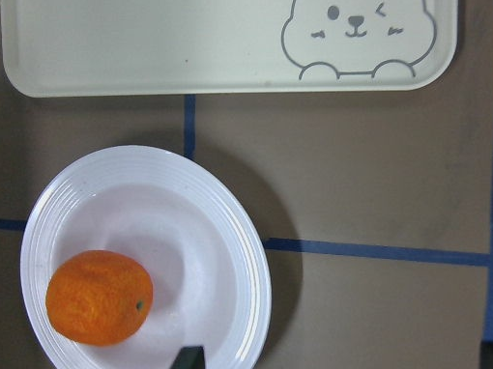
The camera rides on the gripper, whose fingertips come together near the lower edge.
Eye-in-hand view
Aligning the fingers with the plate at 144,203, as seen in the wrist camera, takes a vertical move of 2.5 cm up.
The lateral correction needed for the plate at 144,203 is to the left.
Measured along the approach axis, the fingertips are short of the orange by 17.0 cm.
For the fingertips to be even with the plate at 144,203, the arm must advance 21.1 cm.
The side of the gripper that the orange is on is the left.
